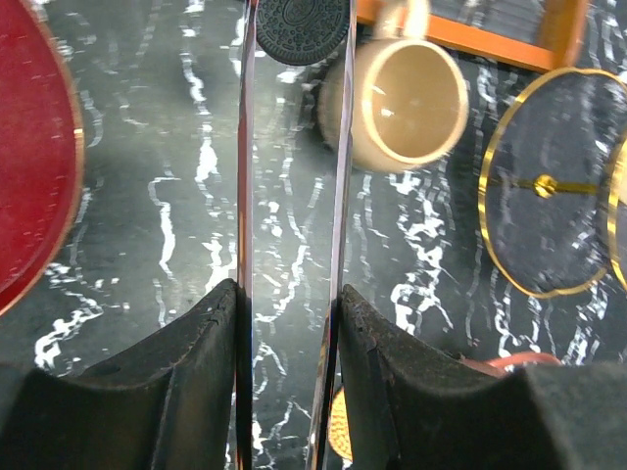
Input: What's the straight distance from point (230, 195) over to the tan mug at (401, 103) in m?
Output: 0.158 m
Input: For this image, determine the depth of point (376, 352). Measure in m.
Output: 0.085 m
